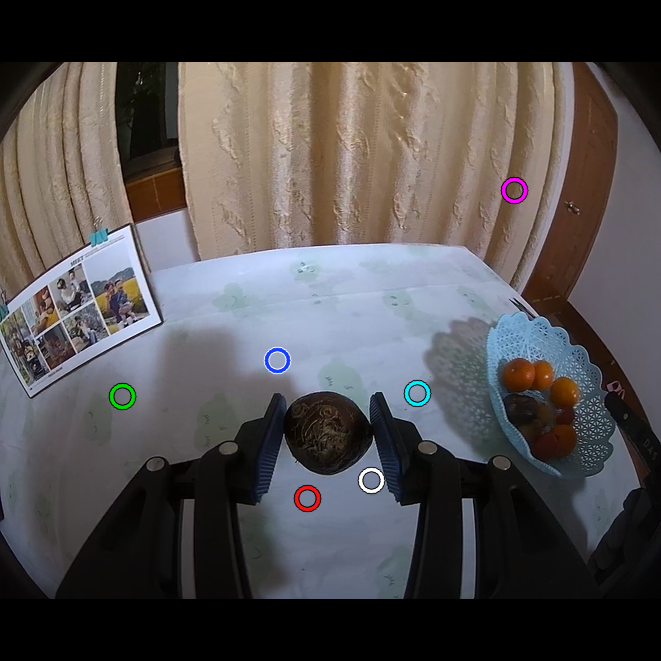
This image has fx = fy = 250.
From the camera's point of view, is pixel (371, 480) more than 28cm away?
Nope
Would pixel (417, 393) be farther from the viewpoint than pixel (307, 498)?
Yep
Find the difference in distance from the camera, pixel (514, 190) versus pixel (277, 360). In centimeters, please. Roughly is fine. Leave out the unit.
34
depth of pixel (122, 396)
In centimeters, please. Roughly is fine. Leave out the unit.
22
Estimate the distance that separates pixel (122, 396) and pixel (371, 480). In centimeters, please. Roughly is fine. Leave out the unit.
29
